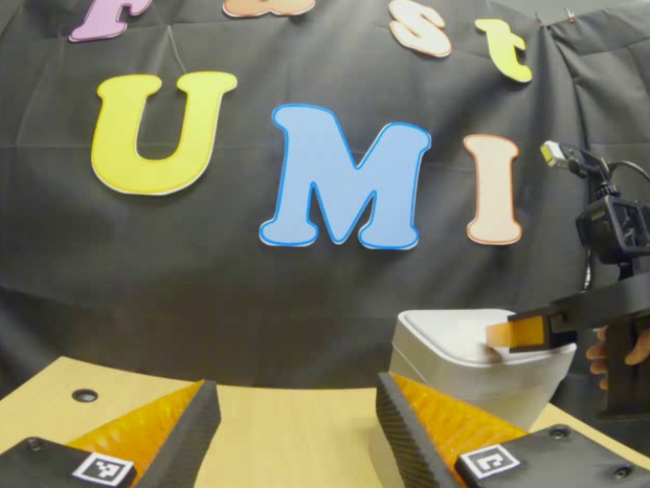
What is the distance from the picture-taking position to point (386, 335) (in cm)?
81.4

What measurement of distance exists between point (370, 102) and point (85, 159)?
0.712m

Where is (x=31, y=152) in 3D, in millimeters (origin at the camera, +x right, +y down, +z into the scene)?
(-712, -252, 555)

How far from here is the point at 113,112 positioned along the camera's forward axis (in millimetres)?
598

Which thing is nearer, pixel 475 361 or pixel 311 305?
pixel 475 361

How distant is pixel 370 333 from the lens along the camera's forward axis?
803 mm

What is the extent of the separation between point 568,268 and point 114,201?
1408 millimetres

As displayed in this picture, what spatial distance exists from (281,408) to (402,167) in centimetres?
69.9

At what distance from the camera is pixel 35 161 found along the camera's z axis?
561 mm

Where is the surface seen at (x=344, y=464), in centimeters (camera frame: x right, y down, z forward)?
(5.0, 45.4, 48.5)

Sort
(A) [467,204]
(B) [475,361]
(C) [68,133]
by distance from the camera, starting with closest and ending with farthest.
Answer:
(B) [475,361]
(C) [68,133]
(A) [467,204]

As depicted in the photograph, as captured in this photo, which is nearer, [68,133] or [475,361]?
[475,361]

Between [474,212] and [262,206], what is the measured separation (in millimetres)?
559

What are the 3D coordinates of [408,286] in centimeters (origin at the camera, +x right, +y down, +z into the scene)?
(21.0, 12.0, 81.2)

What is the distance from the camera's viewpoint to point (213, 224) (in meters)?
0.689

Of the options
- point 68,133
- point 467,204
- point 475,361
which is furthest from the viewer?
point 467,204

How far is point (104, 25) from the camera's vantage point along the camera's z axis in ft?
1.878

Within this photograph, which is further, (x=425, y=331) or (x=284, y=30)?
(x=284, y=30)

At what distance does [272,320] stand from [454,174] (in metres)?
0.618

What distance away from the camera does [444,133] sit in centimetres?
82.7

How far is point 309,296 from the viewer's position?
29.73 inches

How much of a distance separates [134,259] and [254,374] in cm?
42.5

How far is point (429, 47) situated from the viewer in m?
0.822
